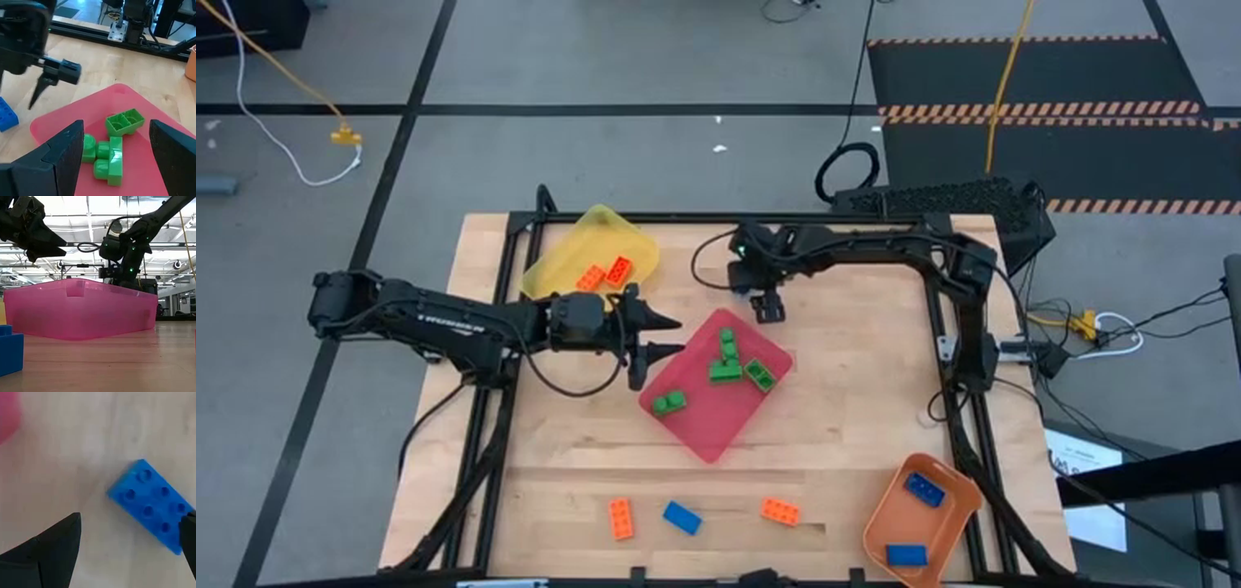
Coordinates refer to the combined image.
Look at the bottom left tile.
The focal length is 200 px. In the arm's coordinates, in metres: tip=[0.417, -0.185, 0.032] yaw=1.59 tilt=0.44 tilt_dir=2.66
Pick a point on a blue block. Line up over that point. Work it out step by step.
Blue block: at (153, 507)
Going straight down, the gripper lands at: (114, 513)
Gap right in the image: about 0.020 m
Gap up in the image: about 0.006 m
Image right, in the arm's axes = (cos(yaw), sin(yaw)) = (cos(1.59), sin(1.59)) = (-0.019, 1.000)
Image up, in the arm's axes = (-sin(yaw), cos(yaw)) = (-1.000, -0.019)
Move = gap right * image right + gap up * image up = 0.020 * (-0.019, 1.000) + 0.006 * (-1.000, -0.019) = (-0.006, 0.020) m
Target = tip + move = (0.417, -0.185) + (-0.006, 0.020) = (0.411, -0.165) m
Distance to move = sqrt((-0.006)^2 + 0.020^2) = 0.021 m
Lined up before moving (within 0.02 m)? 0.021 >= 0.02, so no
